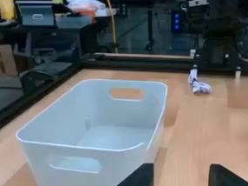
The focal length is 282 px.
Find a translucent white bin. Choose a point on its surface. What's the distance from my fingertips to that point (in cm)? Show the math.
Where the fingertips would meet: at (181, 177), depth: about 11.0 cm
Translucent white bin: at (97, 138), depth: about 45.8 cm
Ahead = object depth - fingertip depth = 45.8 - 11.0 = 34.8 cm
Right of the fingertips: about -10.5 cm
Down from the fingertips: about -0.2 cm
Total distance = sqrt(ahead^2 + right^2 + down^2) = sqrt(34.8^2 + (-10.5)^2 + (-0.2)^2) = 36.4 cm
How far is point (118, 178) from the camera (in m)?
0.314
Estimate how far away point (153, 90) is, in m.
0.441
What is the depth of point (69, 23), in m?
2.119
